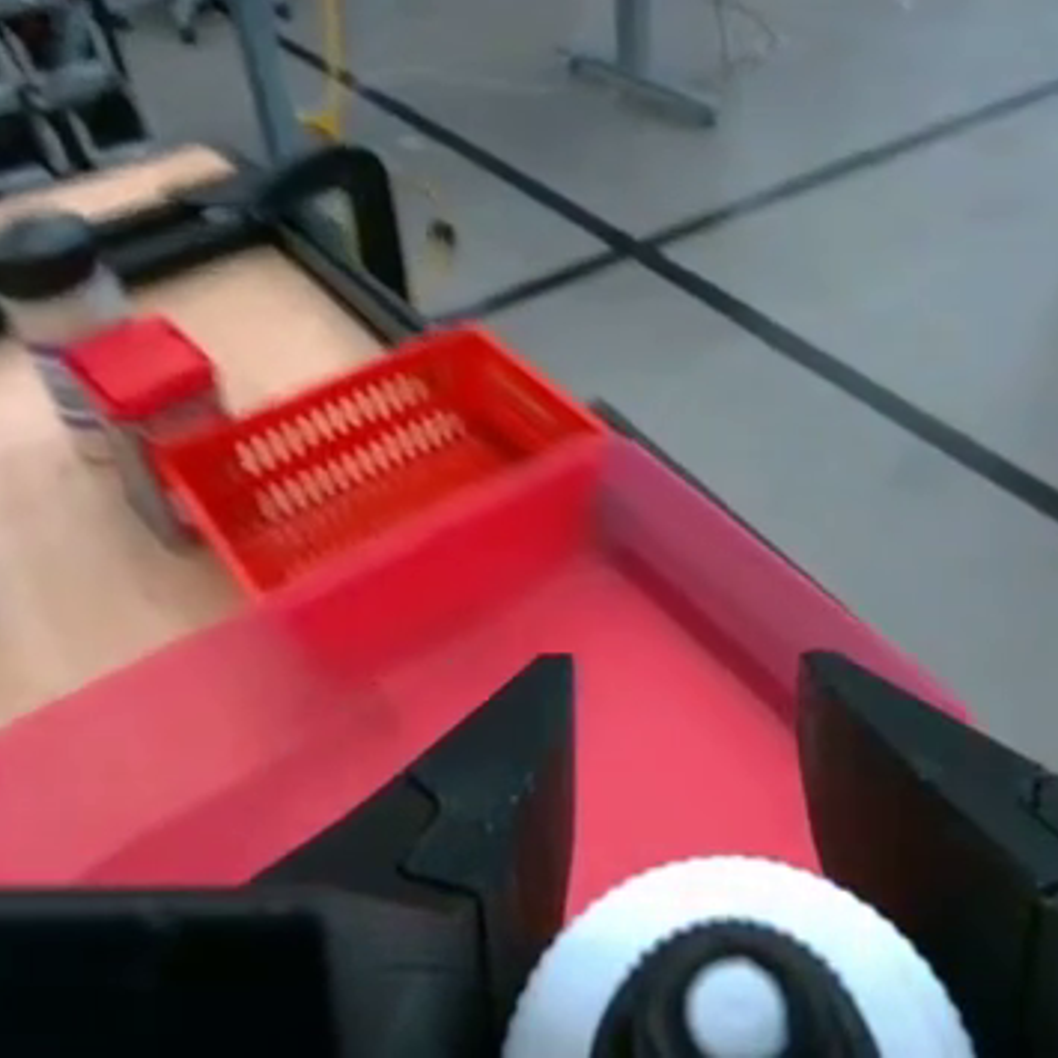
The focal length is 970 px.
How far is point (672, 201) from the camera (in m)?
2.511
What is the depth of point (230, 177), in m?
0.641
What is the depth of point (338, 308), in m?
0.565
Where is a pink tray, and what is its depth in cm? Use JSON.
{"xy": [183, 770], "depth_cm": 31.9}
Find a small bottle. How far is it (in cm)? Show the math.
Location: (58, 287)
Edges: (30, 356), (130, 303)
Size in the image = sqrt((130 - 30)^2 + (356 - 303)^2) = 113 px
Physical size: about 4.9 cm
Depth = focal length * physical size / size in the image = 970 * 4.9 / 113 = 42.1 cm
